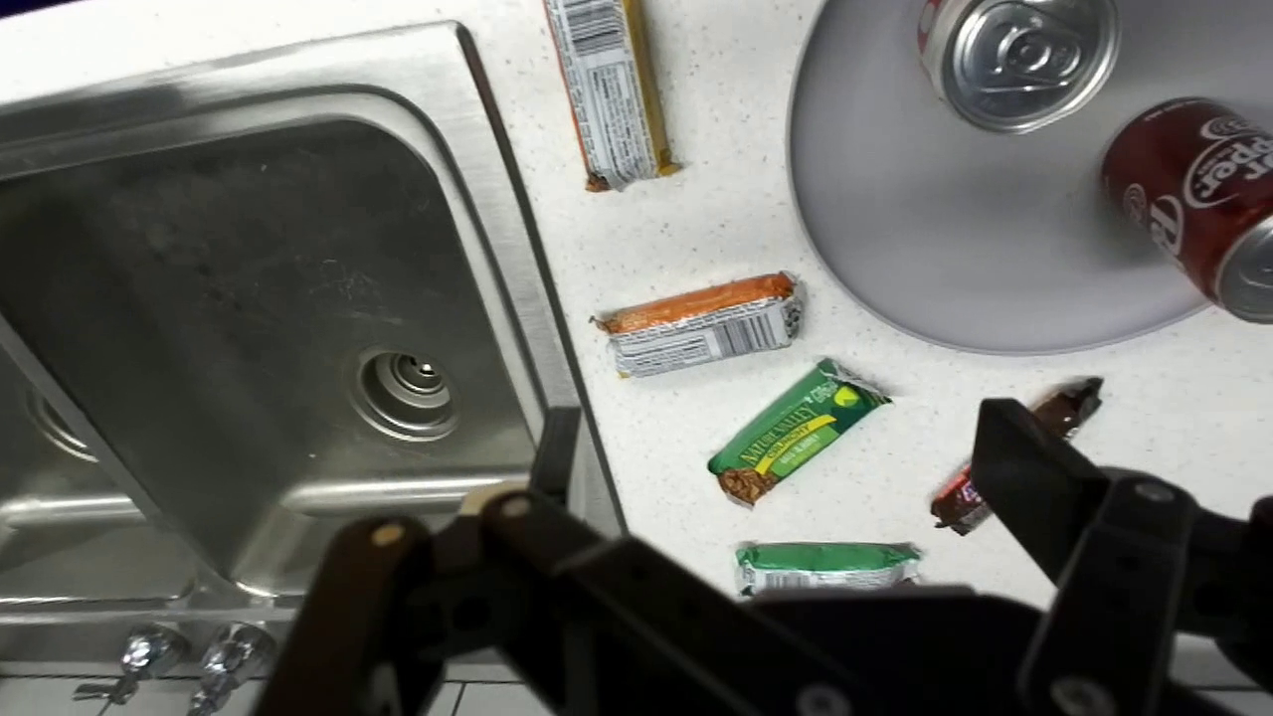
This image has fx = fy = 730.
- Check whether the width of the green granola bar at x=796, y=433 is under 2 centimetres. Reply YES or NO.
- NO.
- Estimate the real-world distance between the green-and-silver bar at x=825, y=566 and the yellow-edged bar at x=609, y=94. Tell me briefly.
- I get 36.7 centimetres.
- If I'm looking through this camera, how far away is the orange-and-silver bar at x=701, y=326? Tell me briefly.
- Looks like 40.8 centimetres.
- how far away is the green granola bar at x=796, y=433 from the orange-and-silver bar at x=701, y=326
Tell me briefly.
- Somewhere around 10.4 centimetres.
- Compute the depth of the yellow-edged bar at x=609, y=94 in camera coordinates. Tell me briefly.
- 34.5 centimetres or so.
